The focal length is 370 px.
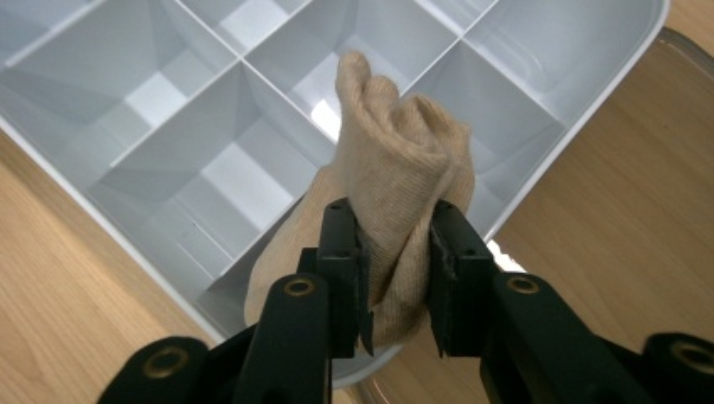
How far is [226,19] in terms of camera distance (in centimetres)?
22.1

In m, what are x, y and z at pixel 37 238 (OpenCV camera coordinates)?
(-0.166, 0.019, 0.189)

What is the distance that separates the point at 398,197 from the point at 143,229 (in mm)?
109

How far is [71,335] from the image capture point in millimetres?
181

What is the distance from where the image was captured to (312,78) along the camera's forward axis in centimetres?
21.8

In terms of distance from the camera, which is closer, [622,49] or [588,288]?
[622,49]

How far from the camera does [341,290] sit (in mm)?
70

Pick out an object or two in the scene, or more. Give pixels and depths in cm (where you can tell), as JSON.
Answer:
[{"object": "white divided tray", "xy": [588, 101]}, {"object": "bunched beige cloth", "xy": [404, 169], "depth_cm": 7.8}]

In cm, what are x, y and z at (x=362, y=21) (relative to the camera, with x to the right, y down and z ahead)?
(0.4, -10.4, 21.0)

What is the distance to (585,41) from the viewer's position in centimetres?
20.0

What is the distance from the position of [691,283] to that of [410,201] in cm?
22.8

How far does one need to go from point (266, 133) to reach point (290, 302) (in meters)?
0.161

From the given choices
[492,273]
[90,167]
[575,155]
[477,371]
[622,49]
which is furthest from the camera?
[575,155]

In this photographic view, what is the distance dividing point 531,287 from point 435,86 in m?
0.159

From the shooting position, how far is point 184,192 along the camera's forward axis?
0.197 metres

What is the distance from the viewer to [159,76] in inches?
8.22

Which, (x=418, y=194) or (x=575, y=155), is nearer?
(x=418, y=194)

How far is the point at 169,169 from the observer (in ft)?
0.575
